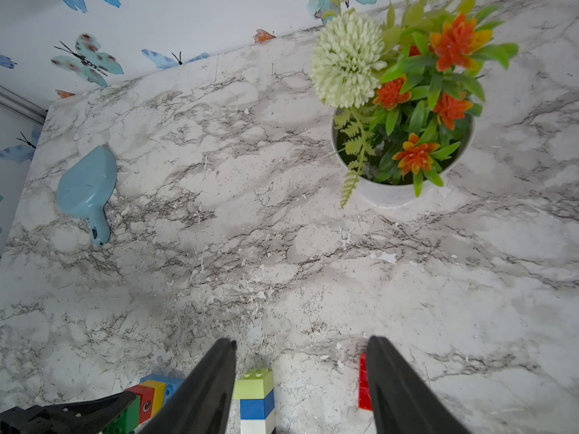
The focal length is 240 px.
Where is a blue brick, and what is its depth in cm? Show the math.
Location: (255, 409)
Edge pixels: (240, 405), (274, 405)
Apparent span = 274 - 240 = 34 px
Real span ~ 4.1 cm
Depth = focal length * real span / apparent span = 240 * 4.1 / 34 = 28.9 cm
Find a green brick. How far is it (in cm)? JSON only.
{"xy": [253, 387], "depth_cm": 28.9}
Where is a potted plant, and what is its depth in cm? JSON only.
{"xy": [395, 73], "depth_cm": 16.4}
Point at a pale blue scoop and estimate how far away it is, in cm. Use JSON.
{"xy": [86, 184], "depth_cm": 48.2}
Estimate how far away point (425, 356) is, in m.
0.277
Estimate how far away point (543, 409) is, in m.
0.239
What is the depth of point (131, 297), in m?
0.412
